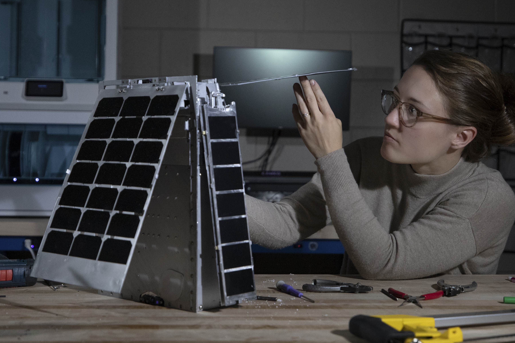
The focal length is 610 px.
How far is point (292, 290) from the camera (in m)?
1.025
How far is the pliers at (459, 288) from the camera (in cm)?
104.2
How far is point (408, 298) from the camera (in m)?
1.007
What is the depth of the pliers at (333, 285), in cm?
105.2
